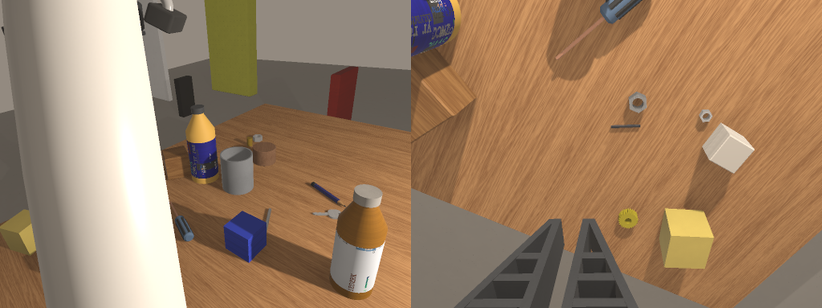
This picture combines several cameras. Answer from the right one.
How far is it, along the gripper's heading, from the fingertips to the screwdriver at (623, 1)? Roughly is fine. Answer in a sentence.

The remaining forward travel before the fingers are even with the screwdriver at (623, 1) is 10 inches.

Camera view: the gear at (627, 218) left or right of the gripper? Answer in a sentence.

In this image, the gear at (627, 218) sits on the gripper's right.

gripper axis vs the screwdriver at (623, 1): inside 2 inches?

No

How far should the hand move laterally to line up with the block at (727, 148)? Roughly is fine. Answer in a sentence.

Relative to the jaws, the side-to-side position of the block at (727, 148) is 5 inches to the right.

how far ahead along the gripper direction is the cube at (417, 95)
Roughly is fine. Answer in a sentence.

Along the tool axis, the cube at (417, 95) sits beyond the tool tip by 8 inches.

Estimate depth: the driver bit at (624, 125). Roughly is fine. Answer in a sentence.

The depth of the driver bit at (624, 125) is 15 inches.

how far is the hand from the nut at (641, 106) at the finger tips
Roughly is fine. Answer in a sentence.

The separation between the fingertips and the nut at (641, 106) measures 11 inches.

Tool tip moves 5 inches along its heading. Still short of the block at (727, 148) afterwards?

Yes

